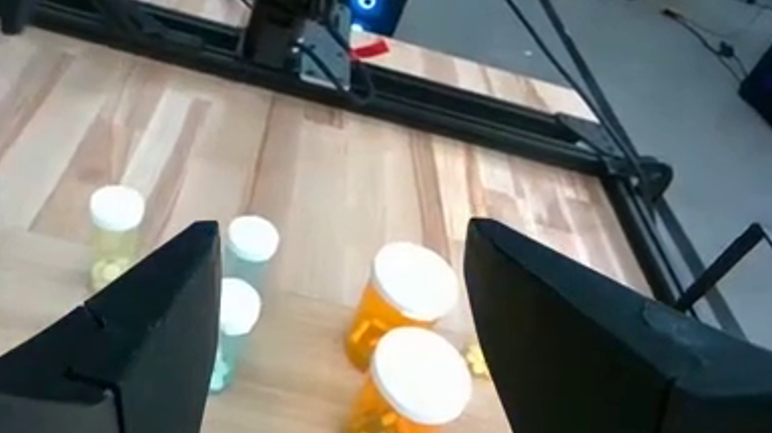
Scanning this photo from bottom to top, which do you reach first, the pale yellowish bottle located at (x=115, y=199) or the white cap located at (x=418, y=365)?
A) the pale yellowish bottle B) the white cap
B
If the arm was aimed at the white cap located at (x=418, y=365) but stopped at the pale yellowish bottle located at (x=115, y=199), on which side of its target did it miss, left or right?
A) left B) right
A
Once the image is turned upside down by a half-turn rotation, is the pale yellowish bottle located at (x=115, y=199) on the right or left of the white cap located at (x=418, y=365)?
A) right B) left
A
